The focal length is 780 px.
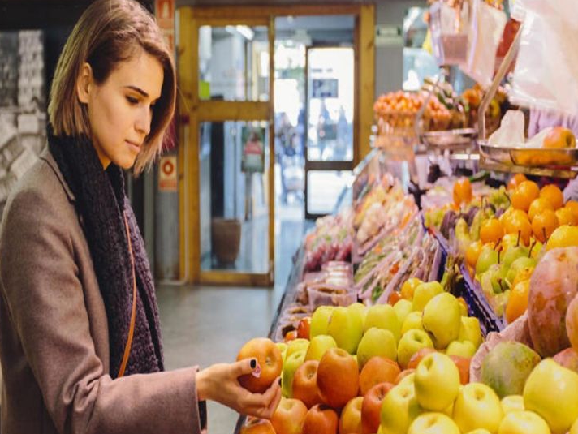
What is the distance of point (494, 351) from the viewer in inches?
61.2

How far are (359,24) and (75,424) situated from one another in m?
7.33

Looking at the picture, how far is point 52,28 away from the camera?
8.76 m

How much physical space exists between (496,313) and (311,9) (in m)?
6.50

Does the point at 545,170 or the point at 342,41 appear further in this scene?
the point at 342,41

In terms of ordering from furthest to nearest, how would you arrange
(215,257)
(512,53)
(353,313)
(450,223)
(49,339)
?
(215,257)
(450,223)
(512,53)
(353,313)
(49,339)

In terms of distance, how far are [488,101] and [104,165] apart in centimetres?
158

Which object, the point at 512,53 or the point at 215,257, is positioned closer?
the point at 512,53

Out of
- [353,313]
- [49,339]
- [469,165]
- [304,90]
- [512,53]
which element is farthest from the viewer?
[304,90]

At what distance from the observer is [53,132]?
63.2 inches

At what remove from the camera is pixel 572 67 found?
235 centimetres

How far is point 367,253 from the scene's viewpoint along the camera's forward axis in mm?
4340

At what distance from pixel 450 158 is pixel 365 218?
0.77m

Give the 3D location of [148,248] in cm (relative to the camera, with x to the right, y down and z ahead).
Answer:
(-150, 34, 828)

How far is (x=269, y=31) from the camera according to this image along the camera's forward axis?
8149 millimetres

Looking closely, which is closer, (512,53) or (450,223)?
(512,53)

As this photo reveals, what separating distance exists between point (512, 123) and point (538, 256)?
0.51m

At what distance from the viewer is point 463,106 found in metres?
4.92

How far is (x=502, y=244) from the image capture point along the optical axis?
2596mm

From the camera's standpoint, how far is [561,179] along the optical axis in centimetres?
339

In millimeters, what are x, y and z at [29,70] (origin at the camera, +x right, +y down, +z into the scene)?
(-2918, -1653, 8741)

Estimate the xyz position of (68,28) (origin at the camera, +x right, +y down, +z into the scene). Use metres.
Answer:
(-2.46, -2.10, 8.68)

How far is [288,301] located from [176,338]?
243 centimetres
